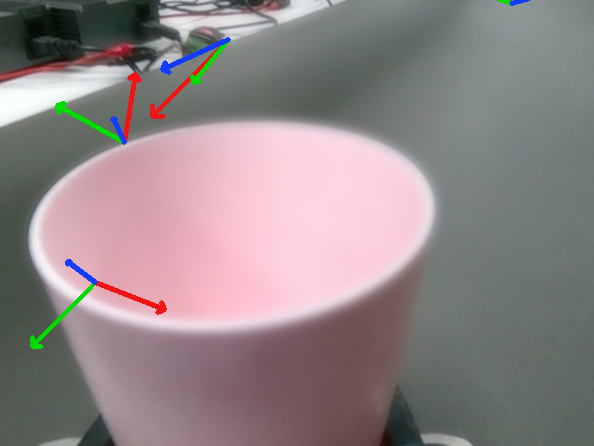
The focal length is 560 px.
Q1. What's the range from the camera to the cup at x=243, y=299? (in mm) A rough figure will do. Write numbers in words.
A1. one hundred forty-seven millimetres

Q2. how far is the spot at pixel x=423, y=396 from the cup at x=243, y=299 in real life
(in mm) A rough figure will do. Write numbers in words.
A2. seventy-two millimetres

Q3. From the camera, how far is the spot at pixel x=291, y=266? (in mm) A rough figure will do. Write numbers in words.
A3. one hundred forty-one millimetres

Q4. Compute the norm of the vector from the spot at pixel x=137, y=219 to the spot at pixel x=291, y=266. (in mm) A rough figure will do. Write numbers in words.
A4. forty millimetres

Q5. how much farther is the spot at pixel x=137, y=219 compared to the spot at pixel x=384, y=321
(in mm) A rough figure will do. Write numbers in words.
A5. thirty-nine millimetres

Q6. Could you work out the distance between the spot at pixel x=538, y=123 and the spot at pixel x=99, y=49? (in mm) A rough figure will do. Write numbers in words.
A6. four hundred sixteen millimetres

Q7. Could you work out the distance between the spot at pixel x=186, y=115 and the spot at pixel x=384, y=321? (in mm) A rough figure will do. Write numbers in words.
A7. three hundred fifty-eight millimetres

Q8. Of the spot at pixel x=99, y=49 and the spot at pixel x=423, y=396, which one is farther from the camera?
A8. the spot at pixel x=99, y=49

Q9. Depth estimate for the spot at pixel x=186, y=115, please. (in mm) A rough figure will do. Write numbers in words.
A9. four hundred sixteen millimetres

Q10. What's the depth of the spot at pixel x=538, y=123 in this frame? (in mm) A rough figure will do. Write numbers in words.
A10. four hundred three millimetres

